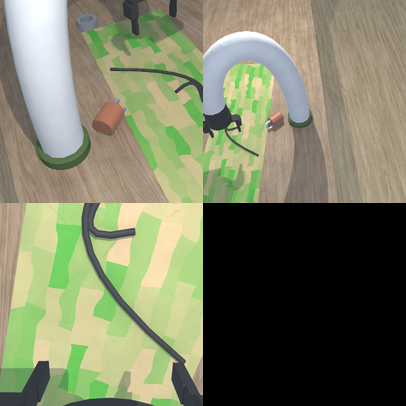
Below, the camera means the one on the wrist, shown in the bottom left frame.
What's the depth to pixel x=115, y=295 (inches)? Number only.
9.3
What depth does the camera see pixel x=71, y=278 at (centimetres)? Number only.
24.0
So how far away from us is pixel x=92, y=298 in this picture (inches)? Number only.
9.6
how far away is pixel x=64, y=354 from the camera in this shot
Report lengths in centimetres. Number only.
26.5
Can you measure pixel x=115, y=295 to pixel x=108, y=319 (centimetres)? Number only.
3.0
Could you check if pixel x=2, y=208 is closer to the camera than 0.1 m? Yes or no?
No.
